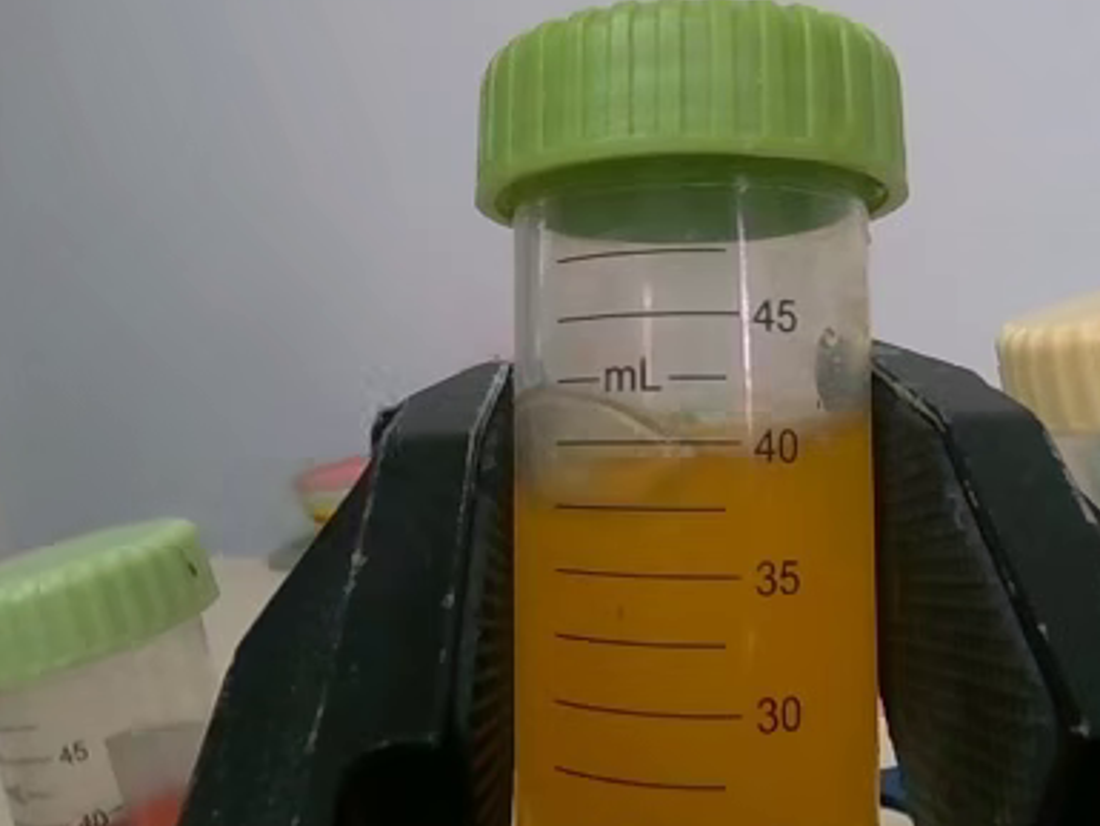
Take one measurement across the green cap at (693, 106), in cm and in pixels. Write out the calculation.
Real size ≈ 3.2 cm
Opposite edges: (482, 112), (899, 102)
Apparent size = √((899 - 482)² + (112 - 102)²) = 417 px
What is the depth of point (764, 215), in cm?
8.0
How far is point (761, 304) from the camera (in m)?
0.078
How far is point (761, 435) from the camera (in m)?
0.079
